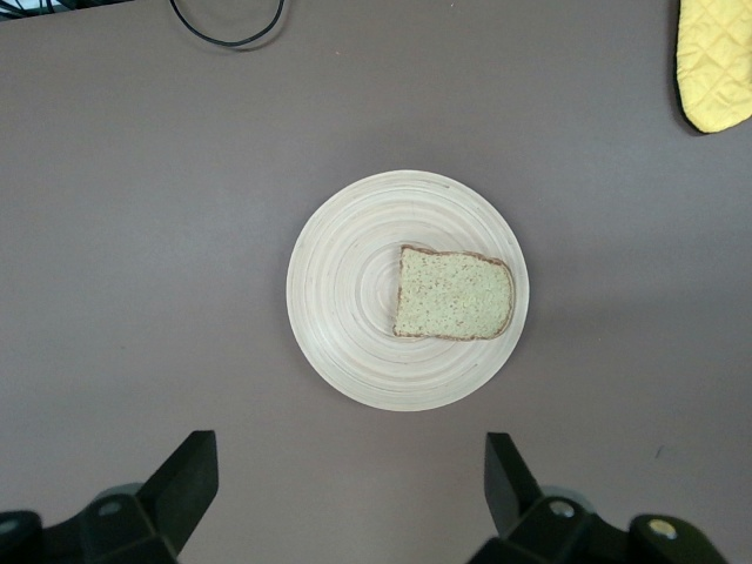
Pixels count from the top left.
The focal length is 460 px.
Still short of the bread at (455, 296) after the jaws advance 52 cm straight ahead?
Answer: No.
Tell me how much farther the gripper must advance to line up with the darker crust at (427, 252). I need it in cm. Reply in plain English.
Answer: The forward offset of the darker crust at (427, 252) from the gripper's fingertips along the tool axis is 41.8 cm.
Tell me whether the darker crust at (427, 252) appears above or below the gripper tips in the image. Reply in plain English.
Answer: In the image, the darker crust at (427, 252) is above the gripper tips.
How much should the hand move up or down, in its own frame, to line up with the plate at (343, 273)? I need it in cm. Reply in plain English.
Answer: The gripper's vertical error to the plate at (343, 273), expressed in its own frame, is 4.2 cm up.
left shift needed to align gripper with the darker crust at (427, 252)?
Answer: No.
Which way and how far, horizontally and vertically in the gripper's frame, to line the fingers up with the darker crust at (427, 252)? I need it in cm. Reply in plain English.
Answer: To line the gripper up with the darker crust at (427, 252) in its own frame, it should move 6.9 cm right and 7.0 cm up.
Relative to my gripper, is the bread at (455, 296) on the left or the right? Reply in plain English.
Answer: To center on the bread at (455, 296), the arm must translate right.
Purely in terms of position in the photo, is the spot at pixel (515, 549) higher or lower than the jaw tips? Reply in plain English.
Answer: In the photo, the spot at pixel (515, 549) appears lower than the jaw tips.
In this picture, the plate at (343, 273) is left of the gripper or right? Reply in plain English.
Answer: The plate at (343, 273) is positioned to the gripper's left.
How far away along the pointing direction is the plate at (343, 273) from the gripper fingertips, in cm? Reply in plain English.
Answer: In the pointing direction, the distance still to close between the jaws and the plate at (343, 273) is 43.6 cm.
